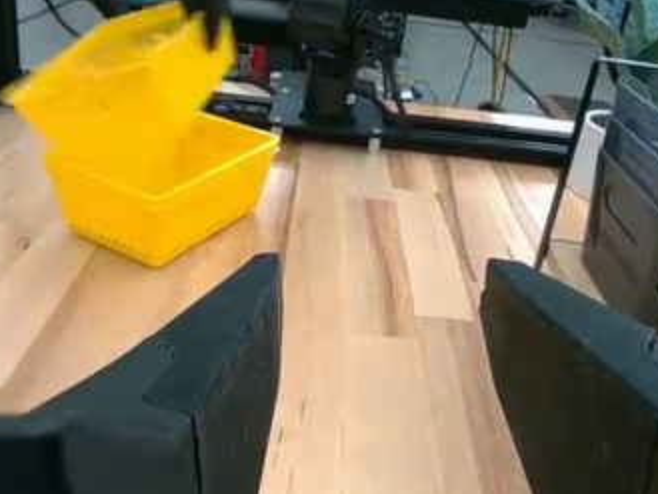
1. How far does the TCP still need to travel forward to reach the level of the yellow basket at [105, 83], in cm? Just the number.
30.7
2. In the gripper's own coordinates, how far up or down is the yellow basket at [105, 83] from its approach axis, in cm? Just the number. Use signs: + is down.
4.1
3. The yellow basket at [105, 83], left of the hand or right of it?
left
